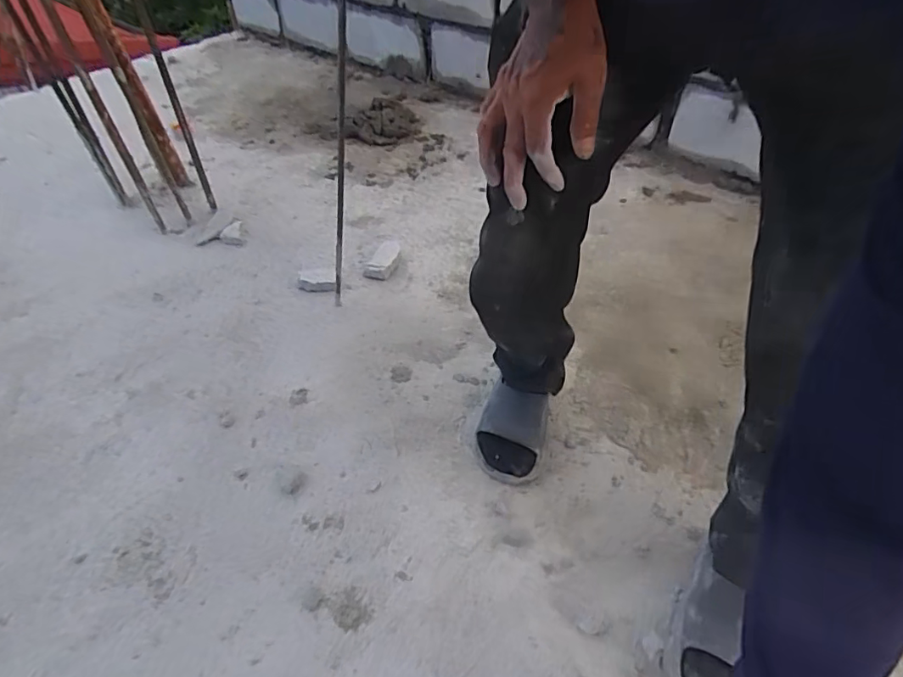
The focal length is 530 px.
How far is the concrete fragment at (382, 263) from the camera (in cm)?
118.7
